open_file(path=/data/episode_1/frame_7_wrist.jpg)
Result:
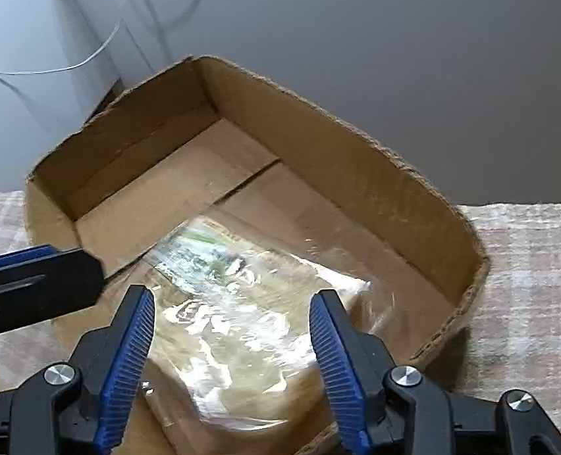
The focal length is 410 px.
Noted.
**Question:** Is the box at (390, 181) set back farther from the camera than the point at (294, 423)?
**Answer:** Yes

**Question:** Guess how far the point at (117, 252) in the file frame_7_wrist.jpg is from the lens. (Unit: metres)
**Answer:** 0.268 meters

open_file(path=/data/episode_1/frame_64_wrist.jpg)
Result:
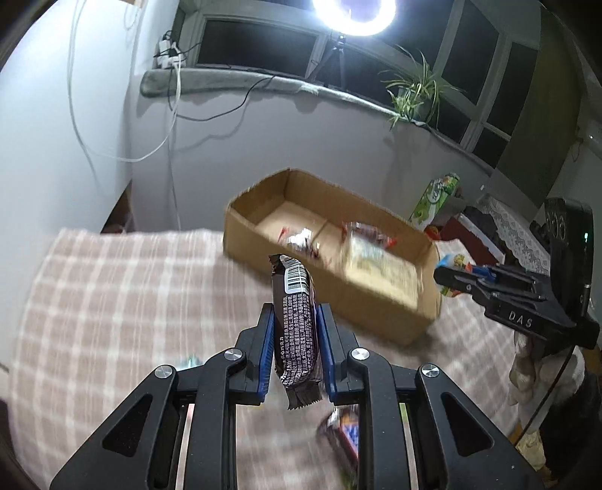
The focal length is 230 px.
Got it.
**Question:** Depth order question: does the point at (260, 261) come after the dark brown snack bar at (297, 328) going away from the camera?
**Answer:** Yes

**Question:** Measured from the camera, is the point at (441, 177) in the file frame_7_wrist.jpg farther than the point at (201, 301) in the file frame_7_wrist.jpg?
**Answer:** Yes

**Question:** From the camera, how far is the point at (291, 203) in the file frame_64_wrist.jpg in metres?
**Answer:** 0.383 meters

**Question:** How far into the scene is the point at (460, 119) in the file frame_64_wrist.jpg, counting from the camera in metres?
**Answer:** 1.425 meters

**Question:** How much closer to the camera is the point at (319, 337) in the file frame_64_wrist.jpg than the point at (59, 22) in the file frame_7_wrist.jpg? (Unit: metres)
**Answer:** 0.453 meters

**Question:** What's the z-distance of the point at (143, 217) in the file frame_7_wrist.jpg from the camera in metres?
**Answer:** 0.283 meters

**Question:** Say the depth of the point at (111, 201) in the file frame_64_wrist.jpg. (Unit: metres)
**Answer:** 0.435 meters

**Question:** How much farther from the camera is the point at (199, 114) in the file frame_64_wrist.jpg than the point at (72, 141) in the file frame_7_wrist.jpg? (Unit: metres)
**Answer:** 0.227 meters

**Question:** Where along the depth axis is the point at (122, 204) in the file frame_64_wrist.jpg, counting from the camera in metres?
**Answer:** 0.569 meters

